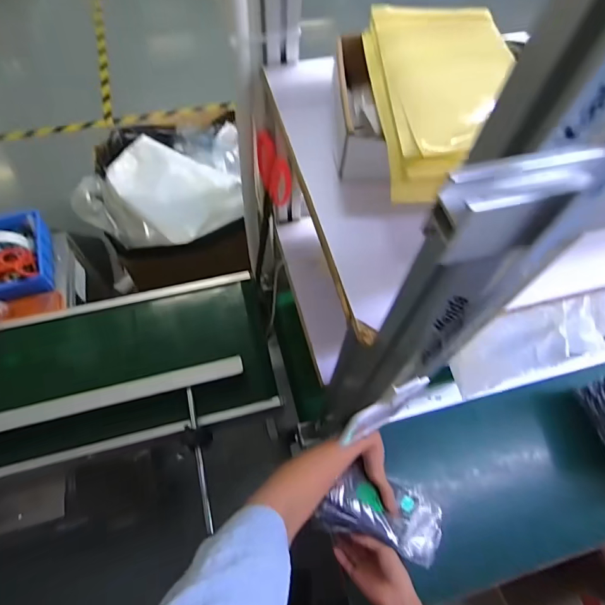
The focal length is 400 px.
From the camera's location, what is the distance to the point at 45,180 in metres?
2.195

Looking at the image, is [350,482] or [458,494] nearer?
[350,482]

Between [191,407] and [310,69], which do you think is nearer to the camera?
[310,69]

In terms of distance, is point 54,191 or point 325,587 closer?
point 325,587

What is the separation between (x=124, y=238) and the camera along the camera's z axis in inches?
45.11

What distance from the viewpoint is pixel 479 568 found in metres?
0.723

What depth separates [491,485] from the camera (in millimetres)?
742

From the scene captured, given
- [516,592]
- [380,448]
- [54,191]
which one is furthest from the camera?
[54,191]

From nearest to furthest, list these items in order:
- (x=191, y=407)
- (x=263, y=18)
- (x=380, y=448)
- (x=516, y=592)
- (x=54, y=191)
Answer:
(x=263, y=18) < (x=380, y=448) < (x=191, y=407) < (x=516, y=592) < (x=54, y=191)

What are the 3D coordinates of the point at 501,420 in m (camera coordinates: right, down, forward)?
(0.398, 0.236, 0.808)

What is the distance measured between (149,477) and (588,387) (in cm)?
105.7

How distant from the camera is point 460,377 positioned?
0.572 meters

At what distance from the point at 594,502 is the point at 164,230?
1.158m

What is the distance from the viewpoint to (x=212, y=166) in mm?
1239

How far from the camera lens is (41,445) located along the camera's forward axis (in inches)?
31.70

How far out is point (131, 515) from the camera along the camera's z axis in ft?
3.414

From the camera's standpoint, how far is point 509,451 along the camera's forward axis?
30.32 inches

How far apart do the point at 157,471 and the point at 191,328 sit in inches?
20.31

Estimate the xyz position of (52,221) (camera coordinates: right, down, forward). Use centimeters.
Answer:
(-141.5, -46.0, 229.3)

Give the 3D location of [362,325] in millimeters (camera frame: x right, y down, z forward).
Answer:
(52, 20, 353)

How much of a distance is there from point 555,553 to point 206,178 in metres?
1.170

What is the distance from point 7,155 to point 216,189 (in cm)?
168.1

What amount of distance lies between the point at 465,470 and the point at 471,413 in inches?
4.12
